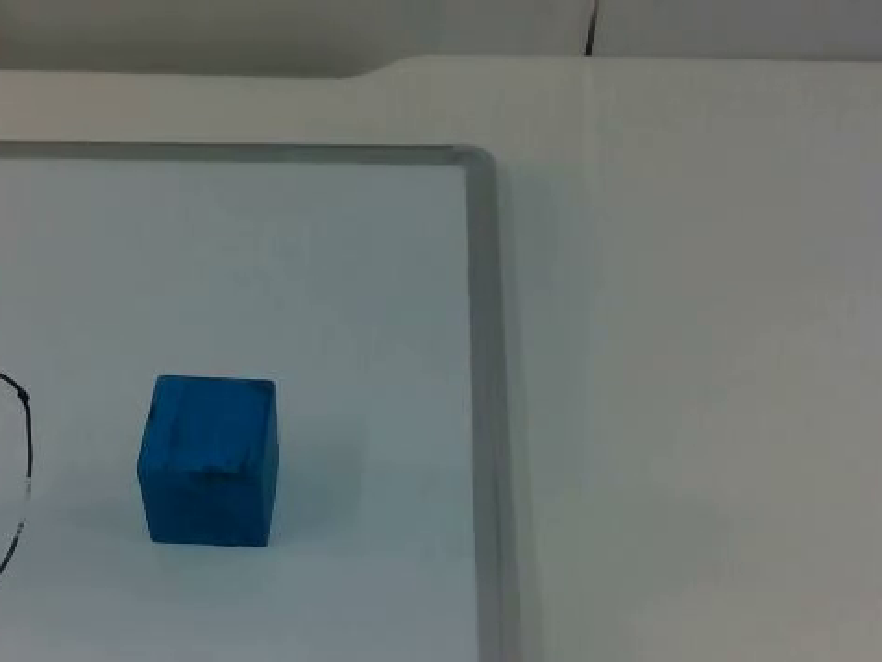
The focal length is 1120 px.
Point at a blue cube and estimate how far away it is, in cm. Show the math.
Location: (209, 439)
Opposite edges: (204, 545), (212, 379)
Apparent size = √((212 - 204)² + (545 - 379)²) = 166 px
Physical size ≈ 6.9 cm
Distance = focal length · physical size / apparent size = 1120 · 6.9 / 166 = 46.6 cm
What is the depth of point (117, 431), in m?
0.51
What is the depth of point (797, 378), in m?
0.53
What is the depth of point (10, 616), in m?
0.45
